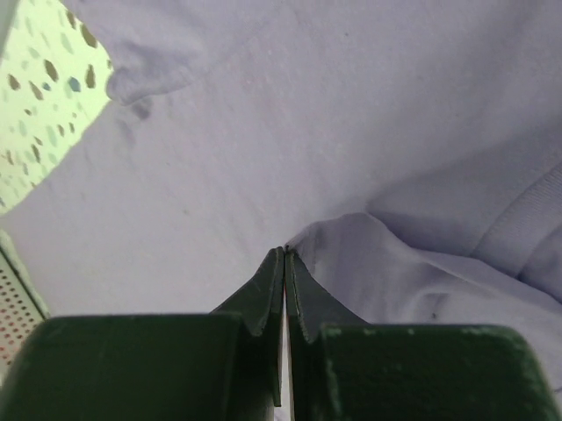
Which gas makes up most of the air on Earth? Nitrogen
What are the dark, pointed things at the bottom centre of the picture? The gripper's fingers
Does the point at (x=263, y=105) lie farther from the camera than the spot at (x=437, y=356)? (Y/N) Y
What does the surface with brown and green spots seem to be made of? It seems to be made of printed fabric or a similar thin sheet.
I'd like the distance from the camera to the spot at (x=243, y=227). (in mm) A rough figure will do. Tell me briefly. The spot at (x=243, y=227) sits about 233 millimetres away.
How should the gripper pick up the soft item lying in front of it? Pinch a raised fold
